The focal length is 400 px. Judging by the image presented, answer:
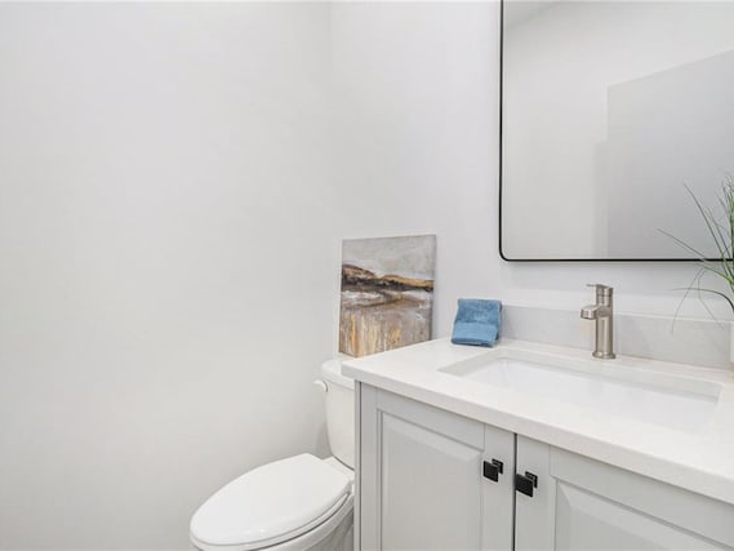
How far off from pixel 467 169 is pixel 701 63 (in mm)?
620

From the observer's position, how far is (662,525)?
50 centimetres

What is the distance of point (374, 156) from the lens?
1.61 m

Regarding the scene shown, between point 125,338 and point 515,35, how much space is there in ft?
5.09

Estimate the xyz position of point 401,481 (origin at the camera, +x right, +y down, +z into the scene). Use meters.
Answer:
(0.08, 0.44, 0.84)

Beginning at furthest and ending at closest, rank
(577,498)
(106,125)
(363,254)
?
(363,254) > (106,125) > (577,498)

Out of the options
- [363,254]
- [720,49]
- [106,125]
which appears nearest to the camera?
[720,49]

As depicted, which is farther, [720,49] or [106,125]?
[106,125]

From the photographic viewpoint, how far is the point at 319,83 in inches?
70.3

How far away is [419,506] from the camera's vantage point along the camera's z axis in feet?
2.63

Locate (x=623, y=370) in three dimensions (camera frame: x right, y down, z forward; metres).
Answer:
(0.57, 0.21, 0.85)

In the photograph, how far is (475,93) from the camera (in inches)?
50.6

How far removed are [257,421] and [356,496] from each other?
790 millimetres

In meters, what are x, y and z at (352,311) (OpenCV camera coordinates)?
(-0.06, 0.15, 1.69)

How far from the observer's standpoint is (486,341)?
1091 millimetres

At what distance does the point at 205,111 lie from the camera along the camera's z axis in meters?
1.47

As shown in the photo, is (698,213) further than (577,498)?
Yes

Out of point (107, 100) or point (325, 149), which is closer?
point (107, 100)

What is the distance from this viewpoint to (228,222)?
5.03 feet

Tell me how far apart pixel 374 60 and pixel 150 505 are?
184 centimetres

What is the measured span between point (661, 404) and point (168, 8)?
6.04ft

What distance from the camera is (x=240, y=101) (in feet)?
5.09

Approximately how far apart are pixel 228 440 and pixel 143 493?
300 mm
